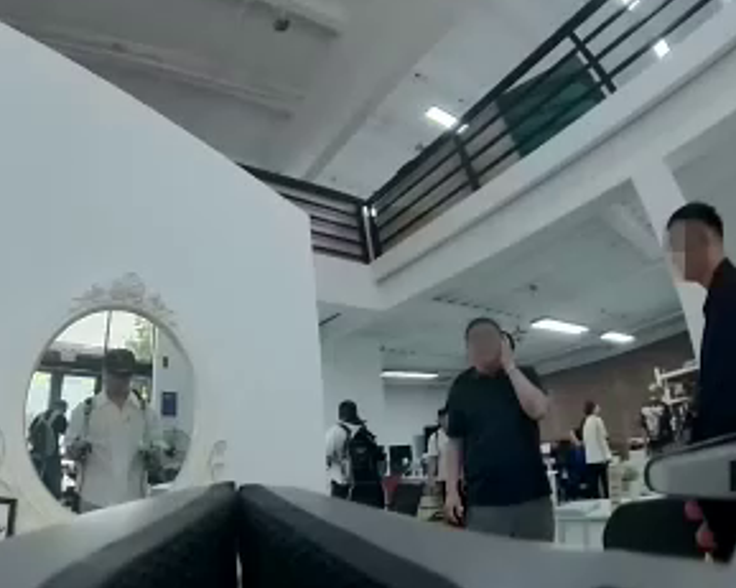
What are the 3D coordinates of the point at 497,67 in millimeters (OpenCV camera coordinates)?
(1917, -3010, 5012)

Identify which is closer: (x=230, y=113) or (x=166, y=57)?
(x=166, y=57)

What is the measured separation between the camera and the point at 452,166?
3.814m

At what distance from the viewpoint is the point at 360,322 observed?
4393 mm

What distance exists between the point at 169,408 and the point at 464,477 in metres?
1.568

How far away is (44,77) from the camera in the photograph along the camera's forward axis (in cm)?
102.5

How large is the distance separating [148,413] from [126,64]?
220.48 inches

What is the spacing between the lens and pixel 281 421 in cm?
118.5

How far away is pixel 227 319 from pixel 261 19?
499.7 centimetres

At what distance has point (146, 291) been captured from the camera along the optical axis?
0.978 meters

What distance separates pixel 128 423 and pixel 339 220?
3.586 meters

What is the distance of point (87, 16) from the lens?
11.366ft

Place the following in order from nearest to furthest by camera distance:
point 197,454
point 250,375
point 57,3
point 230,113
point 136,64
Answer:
point 197,454 → point 250,375 → point 57,3 → point 136,64 → point 230,113

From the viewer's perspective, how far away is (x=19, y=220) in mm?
808

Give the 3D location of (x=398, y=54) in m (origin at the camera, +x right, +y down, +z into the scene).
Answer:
(0.540, -3.001, 4.591)

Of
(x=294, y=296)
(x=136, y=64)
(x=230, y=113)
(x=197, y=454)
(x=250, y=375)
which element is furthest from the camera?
(x=230, y=113)

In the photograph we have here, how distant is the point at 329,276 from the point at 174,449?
2937 millimetres

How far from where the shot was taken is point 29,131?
3.011ft

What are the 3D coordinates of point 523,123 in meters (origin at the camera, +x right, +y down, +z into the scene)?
(1.404, -1.439, 3.301)

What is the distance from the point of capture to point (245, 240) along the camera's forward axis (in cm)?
135.0

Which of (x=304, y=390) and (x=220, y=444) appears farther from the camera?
(x=304, y=390)

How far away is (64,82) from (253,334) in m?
1.273

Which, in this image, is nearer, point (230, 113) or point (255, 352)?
point (255, 352)
